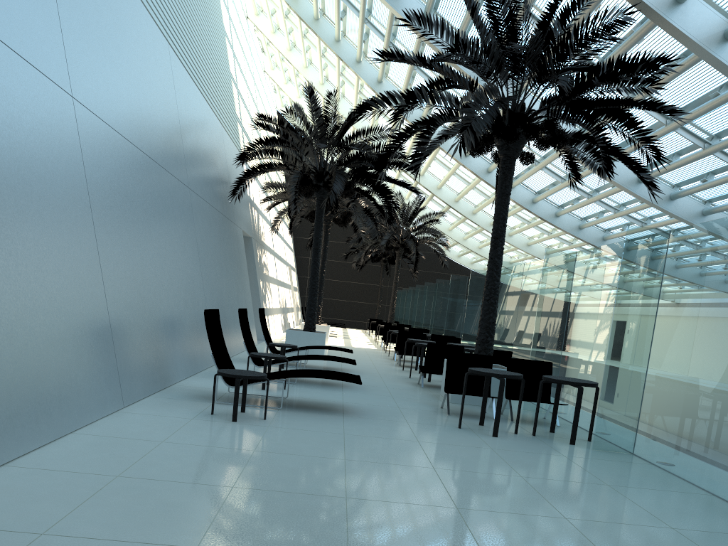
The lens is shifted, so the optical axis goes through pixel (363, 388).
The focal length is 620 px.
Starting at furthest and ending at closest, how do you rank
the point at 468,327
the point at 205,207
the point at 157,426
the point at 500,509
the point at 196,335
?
1. the point at 468,327
2. the point at 205,207
3. the point at 196,335
4. the point at 157,426
5. the point at 500,509

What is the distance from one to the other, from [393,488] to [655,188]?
8.19 metres

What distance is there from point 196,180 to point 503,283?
6.47 m

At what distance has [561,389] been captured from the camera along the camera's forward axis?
9.95m

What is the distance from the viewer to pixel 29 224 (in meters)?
5.18

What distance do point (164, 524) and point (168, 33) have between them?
419 inches

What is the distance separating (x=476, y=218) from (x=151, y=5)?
1955 cm

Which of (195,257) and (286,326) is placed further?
(286,326)

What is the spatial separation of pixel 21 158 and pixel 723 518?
6523mm

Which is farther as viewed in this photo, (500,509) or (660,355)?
(660,355)

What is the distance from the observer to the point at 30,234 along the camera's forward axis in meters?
5.18

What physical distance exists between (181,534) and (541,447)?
485 centimetres

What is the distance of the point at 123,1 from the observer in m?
8.60

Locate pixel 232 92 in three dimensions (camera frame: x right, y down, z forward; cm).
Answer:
(-400, -896, 1878)

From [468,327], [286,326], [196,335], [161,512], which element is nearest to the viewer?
[161,512]

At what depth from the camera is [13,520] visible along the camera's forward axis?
345 cm

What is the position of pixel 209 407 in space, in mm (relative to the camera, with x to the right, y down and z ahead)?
(-1868, 225, 7486)

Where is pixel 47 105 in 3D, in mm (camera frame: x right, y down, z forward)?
(-2959, -2642, 5792)

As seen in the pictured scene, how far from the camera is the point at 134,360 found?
7.35 meters

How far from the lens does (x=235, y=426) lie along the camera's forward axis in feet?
21.4

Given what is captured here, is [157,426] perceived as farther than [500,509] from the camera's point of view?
Yes

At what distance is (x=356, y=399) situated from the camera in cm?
946

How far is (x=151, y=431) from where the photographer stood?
19.4 ft
